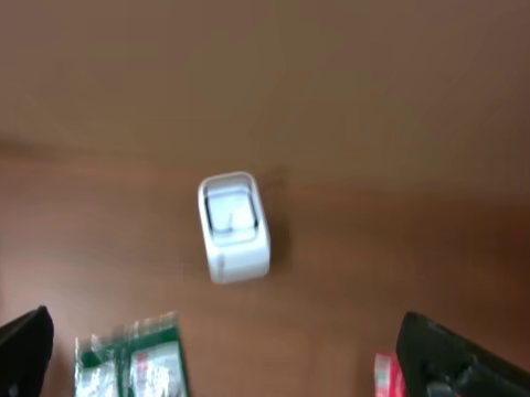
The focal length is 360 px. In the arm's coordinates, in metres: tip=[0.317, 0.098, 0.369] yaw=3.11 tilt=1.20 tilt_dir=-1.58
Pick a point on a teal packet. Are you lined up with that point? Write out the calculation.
Teal packet: pixel (129, 365)
Spot straight below the gripper: below the picture
Offset right in the picture ~ -0.146 m
Offset up in the picture ~ 0.124 m
Picture right, in the arm's axes = (cos(yaw), sin(yaw)) = (cos(3.11), sin(3.11)) = (-1.000, 0.032)
Picture up, in the arm's axes = (-sin(yaw), cos(yaw)) = (-0.032, -1.000)
Move = offset right * picture right + offset up * picture up = -0.146 * (-1.000, 0.032) + 0.124 * (-0.032, -1.000) = (0.142, -0.129) m
New position = tip + move = (0.317, 0.098) + (0.142, -0.129) = (0.459, -0.031) m
Distance to move = sqrt(0.142**2 + (-0.129)**2) = 0.192 m
Lined up (within 0.02 m)? 0.192 >= 0.02, so no
